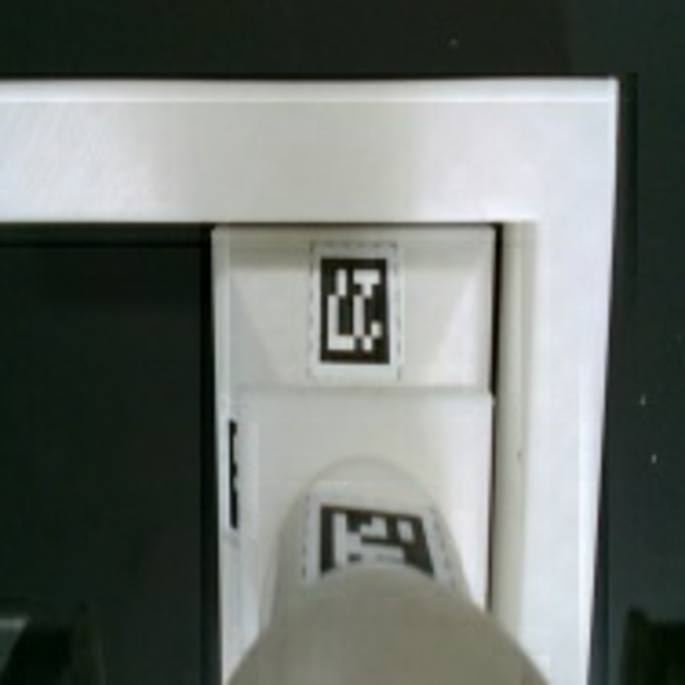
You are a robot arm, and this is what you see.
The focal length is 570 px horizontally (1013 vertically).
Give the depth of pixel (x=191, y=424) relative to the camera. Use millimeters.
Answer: Close to 186 millimeters.
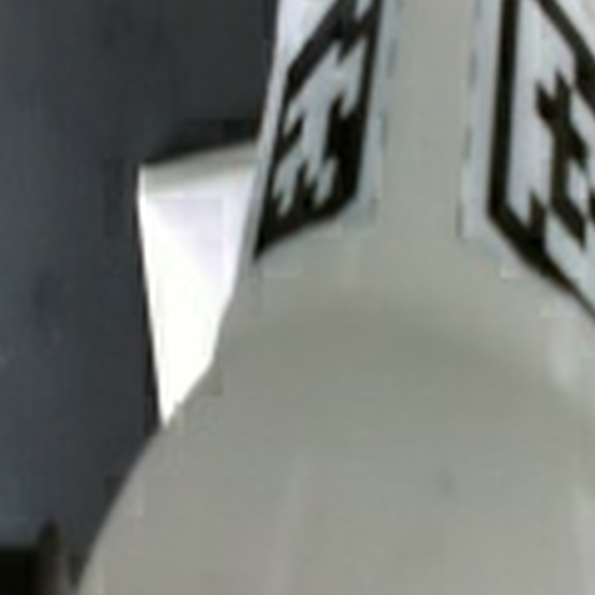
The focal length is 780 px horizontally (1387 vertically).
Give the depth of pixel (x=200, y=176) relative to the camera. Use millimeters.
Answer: Close to 198 millimeters.
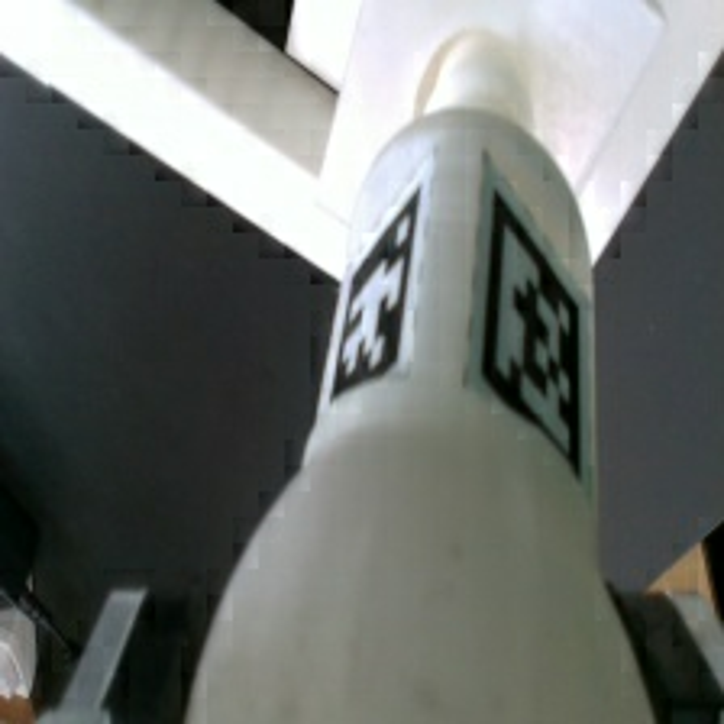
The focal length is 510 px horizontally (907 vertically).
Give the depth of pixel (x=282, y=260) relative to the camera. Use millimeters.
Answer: Close to 221 millimeters.
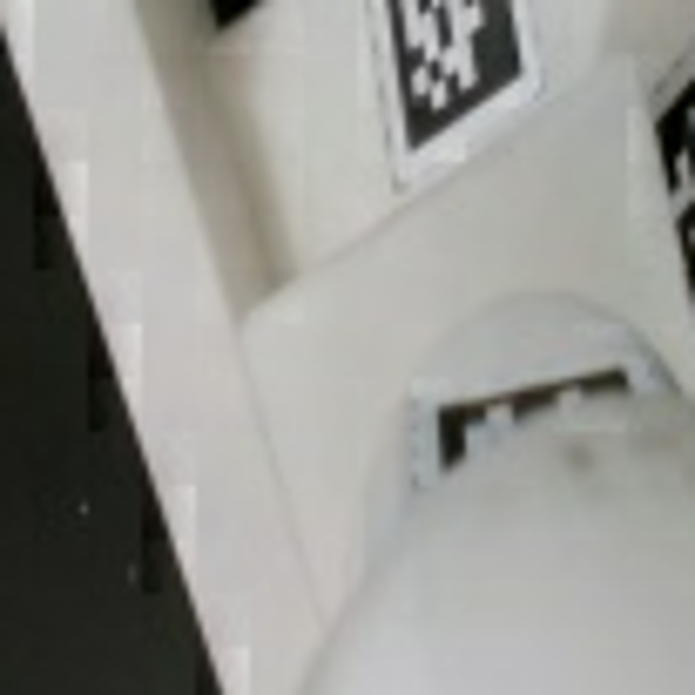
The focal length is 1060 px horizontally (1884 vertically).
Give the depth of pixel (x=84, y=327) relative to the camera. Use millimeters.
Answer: Close to 217 millimeters.
